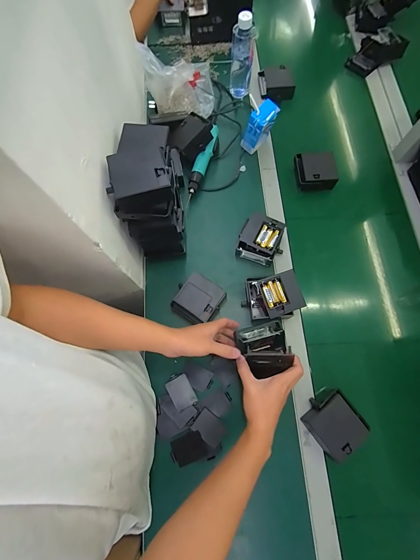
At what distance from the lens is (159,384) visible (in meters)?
0.546

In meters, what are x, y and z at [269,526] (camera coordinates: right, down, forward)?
(0.105, 0.436, 0.480)

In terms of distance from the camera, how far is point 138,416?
38.4 centimetres

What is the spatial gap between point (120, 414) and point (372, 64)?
109.5 centimetres

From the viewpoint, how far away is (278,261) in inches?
24.83

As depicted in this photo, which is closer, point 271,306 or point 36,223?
point 36,223

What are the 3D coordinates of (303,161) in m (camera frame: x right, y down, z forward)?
(0.235, -0.299, 0.679)

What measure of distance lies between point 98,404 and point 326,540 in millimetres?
491

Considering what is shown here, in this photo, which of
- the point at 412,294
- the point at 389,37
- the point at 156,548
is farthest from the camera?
the point at 389,37

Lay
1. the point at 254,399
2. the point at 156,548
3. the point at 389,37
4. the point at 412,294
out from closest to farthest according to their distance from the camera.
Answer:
the point at 156,548
the point at 254,399
the point at 412,294
the point at 389,37

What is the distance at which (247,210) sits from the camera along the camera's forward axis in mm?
662

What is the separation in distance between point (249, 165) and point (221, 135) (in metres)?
0.122

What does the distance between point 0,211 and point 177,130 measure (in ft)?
1.712

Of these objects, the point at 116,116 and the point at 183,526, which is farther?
the point at 116,116

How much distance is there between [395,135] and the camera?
77.4cm

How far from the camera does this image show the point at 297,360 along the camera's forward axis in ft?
1.526

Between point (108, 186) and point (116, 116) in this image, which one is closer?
point (108, 186)

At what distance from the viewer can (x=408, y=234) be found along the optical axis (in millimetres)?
743

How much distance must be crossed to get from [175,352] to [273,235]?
13.09 inches

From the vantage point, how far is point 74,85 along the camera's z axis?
1.182ft

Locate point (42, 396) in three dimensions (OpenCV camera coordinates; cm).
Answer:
(-15.3, 10.6, 24.8)

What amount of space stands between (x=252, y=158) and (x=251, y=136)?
0.059 meters

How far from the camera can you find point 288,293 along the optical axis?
0.552m
